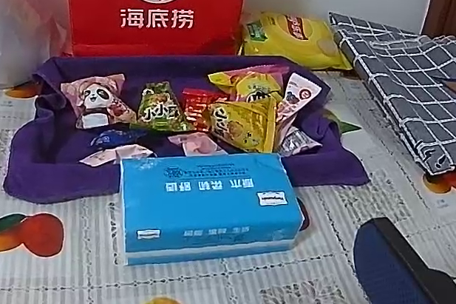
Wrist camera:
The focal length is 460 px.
To bring the pink panda packet at pixel column 94, row 105 toward the blue tissue pack, should the gripper drag it leftward in the image?
Answer: no
Calling sorted(objects, key=lambda o: o.y) on pixel coordinates with y pointing down, which is first, the blue tissue pack or the pink panda packet at pixel column 94, row 105?
Answer: the pink panda packet
If a reach ended at the blue tissue pack instead of the pink panda packet at pixel column 94, row 105, which way must the arm go to fix it, right or left?
Answer: left
Which half of the frame is the better place to drop a tool that must not touch the part of the purple cloth at pixel column 58, row 170, right or left?
Answer: right
